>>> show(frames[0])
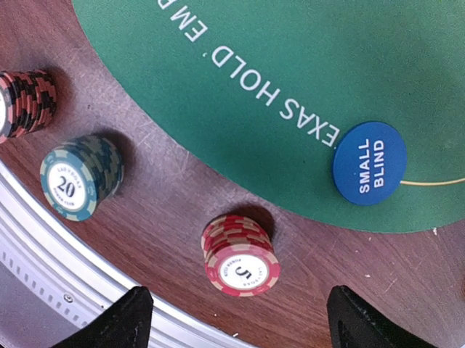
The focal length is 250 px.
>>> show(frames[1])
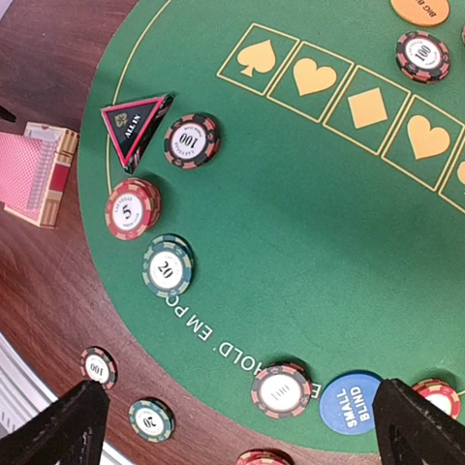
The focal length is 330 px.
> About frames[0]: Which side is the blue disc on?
right
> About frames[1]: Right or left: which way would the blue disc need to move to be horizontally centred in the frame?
left
